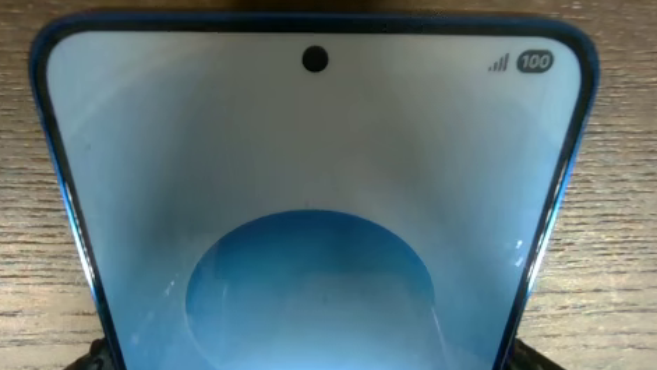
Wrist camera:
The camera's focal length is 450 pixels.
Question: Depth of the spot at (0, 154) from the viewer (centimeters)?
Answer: 10.1 cm.

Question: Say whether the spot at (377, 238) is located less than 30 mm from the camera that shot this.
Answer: Nope.

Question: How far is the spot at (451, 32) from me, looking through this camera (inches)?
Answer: 2.3 in.

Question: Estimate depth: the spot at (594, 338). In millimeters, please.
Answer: 133 mm.

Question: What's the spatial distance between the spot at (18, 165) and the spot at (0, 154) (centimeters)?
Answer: 0.4 cm.

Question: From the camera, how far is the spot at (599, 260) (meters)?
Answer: 0.121 m.

